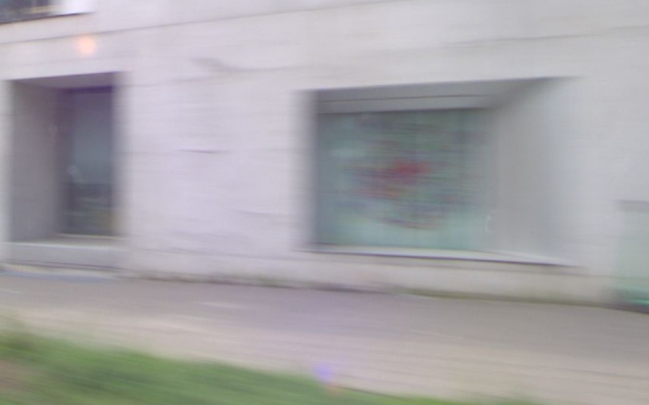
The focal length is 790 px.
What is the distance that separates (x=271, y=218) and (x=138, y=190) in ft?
7.30

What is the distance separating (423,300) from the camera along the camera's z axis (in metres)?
10.0

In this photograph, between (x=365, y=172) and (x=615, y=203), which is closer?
(x=615, y=203)

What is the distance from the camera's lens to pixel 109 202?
15.4 meters

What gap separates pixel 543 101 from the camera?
9872mm

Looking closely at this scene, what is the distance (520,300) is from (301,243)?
2824 mm

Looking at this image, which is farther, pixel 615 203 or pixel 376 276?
pixel 376 276

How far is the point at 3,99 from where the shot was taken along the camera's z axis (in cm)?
1269

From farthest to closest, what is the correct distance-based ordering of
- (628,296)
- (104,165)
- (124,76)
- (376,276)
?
(104,165)
(124,76)
(376,276)
(628,296)

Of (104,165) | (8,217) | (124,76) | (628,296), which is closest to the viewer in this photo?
(628,296)

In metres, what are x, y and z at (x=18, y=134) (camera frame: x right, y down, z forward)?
(-5.26, -1.12, 12.97)

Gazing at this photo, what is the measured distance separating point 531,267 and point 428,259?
120 cm

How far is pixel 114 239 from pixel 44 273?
1.64m

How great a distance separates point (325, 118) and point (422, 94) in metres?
1.51

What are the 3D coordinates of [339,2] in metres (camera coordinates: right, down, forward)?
(0.19, -2.55, 10.56)

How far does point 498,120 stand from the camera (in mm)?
10293

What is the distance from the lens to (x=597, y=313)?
30.5 feet

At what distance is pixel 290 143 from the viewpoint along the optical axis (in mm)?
10854

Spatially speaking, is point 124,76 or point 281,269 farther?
point 124,76

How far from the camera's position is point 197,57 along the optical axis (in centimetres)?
1133

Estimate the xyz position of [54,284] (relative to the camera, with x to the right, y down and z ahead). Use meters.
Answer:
(-3.88, 1.15, 11.00)

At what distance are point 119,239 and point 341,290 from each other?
4.89 meters

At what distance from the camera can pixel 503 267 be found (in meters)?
9.95
